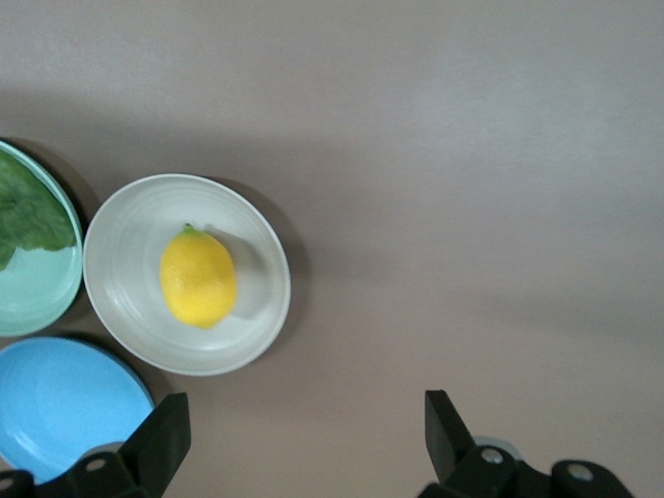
Q: The spot at x=400, y=254 is how far from the camera?
A: ~37.5 centimeters.
Q: What's the z-distance of the spot at x=356, y=38 from the camera?
A: ~33.1 centimeters.
Q: How far is the spot at x=378, y=276 from where the picture was taken?
A: ~38.2 centimeters.
Q: Straight-line distance, the spot at x=227, y=445 to the spot at x=356, y=38?
A: ~43.1 centimeters.
Q: From the camera, how far is the spot at x=326, y=337?
A: ~40.2 centimeters.
Q: between the spot at x=532, y=185 and the spot at x=227, y=445 which is further from camera
A: The spot at x=227, y=445.
Q: what depth is the spot at x=308, y=463 at
A: ~44.2 centimeters.
Q: Now find how far the spot at x=308, y=463 is from the spot at x=378, y=276.
A: ~23.0 centimeters.
